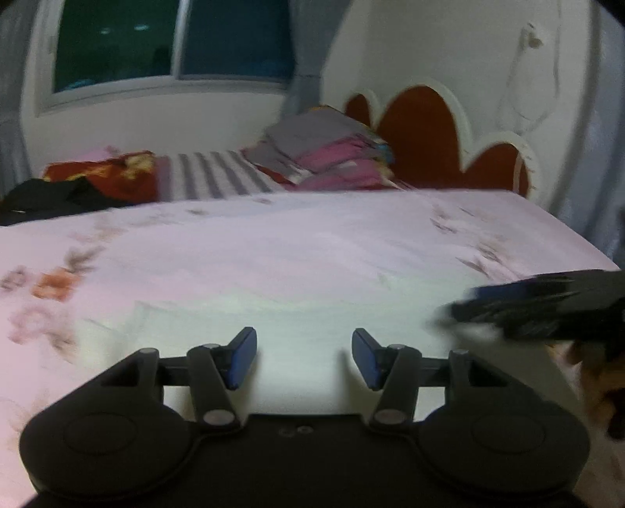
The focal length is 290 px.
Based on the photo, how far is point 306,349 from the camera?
0.701 ft

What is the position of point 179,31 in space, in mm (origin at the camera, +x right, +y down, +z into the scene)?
(-743, -1372, 1165)

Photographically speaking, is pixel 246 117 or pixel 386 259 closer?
pixel 386 259

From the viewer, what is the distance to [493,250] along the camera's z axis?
431 mm

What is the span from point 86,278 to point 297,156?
123.4cm

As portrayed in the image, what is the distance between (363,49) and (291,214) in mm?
1922

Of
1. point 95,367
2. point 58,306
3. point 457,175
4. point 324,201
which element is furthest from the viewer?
point 457,175

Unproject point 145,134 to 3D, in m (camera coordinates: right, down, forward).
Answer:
(-0.946, -0.773, 1.397)

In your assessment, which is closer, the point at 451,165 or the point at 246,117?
the point at 451,165

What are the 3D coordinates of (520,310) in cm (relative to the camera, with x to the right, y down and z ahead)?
(15.0, 3.1, 16.3)

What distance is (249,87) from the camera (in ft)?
5.089

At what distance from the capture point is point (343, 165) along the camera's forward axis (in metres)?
1.296

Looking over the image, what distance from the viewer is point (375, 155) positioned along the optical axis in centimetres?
137.5

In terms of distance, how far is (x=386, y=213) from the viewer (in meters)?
0.456

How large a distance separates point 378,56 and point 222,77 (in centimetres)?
101.0

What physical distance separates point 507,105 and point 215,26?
1641mm

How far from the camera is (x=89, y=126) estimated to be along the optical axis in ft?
3.880

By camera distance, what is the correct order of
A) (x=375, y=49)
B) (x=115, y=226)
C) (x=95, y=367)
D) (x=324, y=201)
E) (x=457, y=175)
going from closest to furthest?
1. (x=95, y=367)
2. (x=115, y=226)
3. (x=324, y=201)
4. (x=457, y=175)
5. (x=375, y=49)

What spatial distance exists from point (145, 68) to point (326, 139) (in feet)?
3.848

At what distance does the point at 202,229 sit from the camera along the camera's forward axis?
331 mm

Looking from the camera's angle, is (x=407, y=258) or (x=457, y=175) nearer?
(x=407, y=258)

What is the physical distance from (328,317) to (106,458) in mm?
218

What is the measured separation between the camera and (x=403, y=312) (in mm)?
266
